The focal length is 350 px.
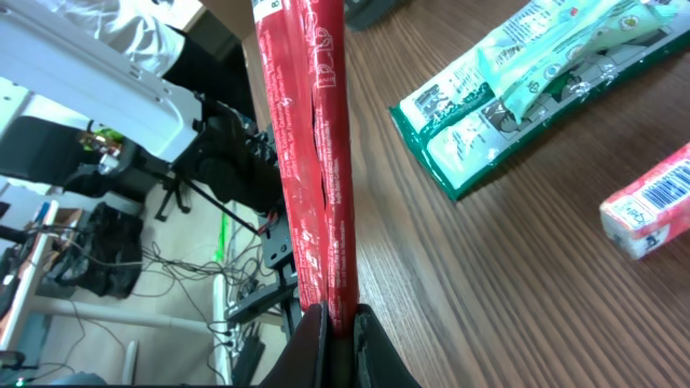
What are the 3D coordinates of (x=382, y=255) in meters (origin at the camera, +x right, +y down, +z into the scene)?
(0.041, 0.063, 0.352)

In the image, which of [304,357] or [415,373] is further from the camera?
[415,373]

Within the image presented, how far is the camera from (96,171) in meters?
2.42

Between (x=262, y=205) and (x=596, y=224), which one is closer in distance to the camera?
(x=596, y=224)

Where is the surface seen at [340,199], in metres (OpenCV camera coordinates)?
(0.000, 0.002, 0.080)

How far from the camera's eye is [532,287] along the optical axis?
258 mm

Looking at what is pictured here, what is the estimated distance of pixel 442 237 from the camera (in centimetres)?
31.9

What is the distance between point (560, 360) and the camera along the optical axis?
0.23m

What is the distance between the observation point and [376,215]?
0.38m

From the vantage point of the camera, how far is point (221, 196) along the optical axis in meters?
0.38

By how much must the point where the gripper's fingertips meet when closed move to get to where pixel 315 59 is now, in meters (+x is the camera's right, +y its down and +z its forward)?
(-0.006, -0.064, -0.018)

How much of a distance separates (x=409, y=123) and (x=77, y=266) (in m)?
3.11

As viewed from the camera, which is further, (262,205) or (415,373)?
(262,205)

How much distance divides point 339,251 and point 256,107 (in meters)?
0.63

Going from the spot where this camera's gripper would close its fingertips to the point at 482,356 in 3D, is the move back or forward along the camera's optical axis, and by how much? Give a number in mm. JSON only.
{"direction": "forward", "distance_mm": 166}

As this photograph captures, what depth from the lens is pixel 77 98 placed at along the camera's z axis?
10.95 inches

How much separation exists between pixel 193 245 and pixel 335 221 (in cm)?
255.9

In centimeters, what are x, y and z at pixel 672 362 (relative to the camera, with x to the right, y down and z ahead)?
(18.9, 9.7, 19.9)

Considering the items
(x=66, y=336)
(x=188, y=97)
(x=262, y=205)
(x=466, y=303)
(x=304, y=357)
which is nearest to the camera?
(x=304, y=357)

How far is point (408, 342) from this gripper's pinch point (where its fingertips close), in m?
0.23

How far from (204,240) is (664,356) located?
2.42 metres

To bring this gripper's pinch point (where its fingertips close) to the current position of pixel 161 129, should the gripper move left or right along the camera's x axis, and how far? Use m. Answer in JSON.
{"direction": "left", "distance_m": 0.164}

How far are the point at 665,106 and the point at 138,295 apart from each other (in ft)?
10.18

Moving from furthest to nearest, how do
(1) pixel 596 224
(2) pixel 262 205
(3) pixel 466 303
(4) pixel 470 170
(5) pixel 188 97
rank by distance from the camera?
(2) pixel 262 205 > (5) pixel 188 97 > (4) pixel 470 170 > (3) pixel 466 303 > (1) pixel 596 224

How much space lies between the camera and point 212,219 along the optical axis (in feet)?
7.78

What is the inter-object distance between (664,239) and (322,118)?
248mm

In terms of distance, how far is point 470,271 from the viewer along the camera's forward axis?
291 mm
